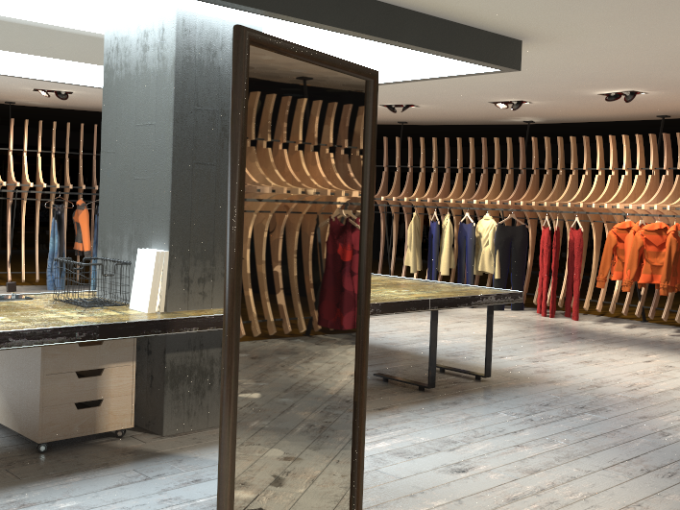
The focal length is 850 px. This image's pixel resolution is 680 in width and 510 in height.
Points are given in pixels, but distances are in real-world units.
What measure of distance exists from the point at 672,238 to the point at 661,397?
3.81 metres

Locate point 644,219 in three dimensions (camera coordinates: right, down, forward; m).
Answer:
(4.04, -0.47, 11.12)

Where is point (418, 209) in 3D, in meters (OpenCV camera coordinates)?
(1.22, -0.70, 13.20)

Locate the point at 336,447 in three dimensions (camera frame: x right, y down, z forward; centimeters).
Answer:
(-1, 64, 289)

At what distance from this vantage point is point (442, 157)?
68.0 ft

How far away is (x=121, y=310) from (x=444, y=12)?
2931 mm

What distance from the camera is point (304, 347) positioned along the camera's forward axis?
2675 millimetres

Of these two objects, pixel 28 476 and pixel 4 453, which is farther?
pixel 4 453

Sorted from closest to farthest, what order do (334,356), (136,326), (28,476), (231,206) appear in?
(231,206) → (334,356) → (28,476) → (136,326)

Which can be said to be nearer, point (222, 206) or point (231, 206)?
point (231, 206)

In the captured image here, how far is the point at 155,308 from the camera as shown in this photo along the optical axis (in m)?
5.06

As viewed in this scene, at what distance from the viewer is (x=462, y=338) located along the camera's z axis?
367 inches

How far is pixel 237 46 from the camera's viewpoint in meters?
2.28

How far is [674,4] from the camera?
5.31 meters

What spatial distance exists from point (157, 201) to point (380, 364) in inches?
124

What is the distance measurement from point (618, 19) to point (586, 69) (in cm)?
213

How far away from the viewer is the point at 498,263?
11901 mm

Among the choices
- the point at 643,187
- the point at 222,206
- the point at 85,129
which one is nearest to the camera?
the point at 222,206

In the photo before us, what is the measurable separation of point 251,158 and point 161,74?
9.81 ft

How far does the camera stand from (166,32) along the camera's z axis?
5087 millimetres

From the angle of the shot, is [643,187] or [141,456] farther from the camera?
[643,187]

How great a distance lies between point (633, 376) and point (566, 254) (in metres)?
11.6

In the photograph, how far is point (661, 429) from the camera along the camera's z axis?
5637mm
